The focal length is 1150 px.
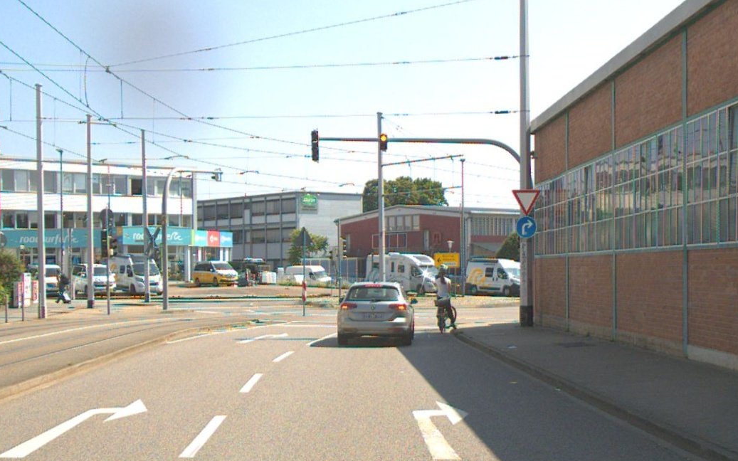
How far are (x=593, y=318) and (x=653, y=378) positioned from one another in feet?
32.5

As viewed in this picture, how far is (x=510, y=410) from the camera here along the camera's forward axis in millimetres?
13760

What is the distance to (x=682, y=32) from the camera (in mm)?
19494

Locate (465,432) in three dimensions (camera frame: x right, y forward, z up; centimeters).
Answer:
(98, 1174, -198)

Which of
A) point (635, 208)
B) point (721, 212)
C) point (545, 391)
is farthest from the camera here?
point (635, 208)

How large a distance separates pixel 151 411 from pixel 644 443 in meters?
5.77

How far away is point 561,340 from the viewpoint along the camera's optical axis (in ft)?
82.4

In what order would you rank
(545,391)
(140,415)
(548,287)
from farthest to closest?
1. (548,287)
2. (545,391)
3. (140,415)

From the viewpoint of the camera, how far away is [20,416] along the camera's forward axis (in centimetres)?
1294

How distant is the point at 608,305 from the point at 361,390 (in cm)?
1028

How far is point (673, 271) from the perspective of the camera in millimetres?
20015

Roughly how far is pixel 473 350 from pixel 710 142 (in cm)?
872

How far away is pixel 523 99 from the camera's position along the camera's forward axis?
108 feet

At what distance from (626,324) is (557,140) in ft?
27.2

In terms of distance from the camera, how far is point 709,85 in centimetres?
1800

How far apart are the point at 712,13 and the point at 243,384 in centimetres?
899

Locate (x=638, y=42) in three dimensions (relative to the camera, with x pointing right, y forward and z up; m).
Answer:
(5.05, 21.76, 3.36)

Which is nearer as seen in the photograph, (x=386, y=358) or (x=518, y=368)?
(x=518, y=368)

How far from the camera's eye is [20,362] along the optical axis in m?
20.3

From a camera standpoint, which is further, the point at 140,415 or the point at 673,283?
the point at 673,283

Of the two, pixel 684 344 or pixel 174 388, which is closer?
pixel 174 388

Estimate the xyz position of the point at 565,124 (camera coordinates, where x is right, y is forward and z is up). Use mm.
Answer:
(5022, 29571, 2590)

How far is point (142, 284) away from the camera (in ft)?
249
